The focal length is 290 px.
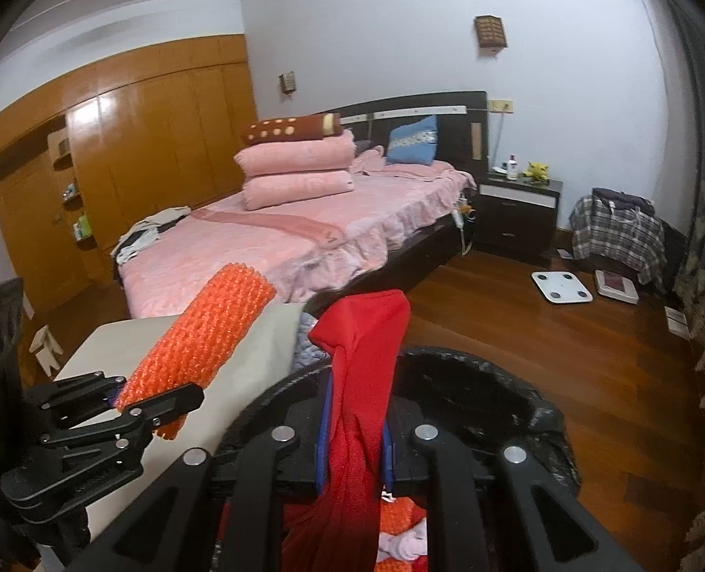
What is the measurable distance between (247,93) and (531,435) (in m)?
4.07

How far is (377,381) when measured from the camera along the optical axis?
10.8cm

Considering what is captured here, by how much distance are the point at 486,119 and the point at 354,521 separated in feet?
6.83

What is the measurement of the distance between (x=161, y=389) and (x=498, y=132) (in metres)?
2.10

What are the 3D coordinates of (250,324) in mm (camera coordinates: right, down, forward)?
(-67, 24, 181)

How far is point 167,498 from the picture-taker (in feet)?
0.16

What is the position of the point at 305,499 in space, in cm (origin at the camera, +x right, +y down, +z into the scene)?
(-1.4, 6.0, 6.6)

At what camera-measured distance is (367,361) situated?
0.388 feet

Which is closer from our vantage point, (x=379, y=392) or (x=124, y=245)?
(x=379, y=392)

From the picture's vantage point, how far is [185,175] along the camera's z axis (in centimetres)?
275.8

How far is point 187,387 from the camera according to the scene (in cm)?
14.4

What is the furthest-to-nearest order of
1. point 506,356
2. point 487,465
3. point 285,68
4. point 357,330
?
point 285,68
point 506,356
point 357,330
point 487,465

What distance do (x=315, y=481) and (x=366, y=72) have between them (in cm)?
269.0

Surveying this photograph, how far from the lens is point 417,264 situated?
54.33 inches

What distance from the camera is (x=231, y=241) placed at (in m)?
1.06

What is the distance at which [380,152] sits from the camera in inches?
84.00

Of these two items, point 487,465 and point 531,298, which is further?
point 531,298
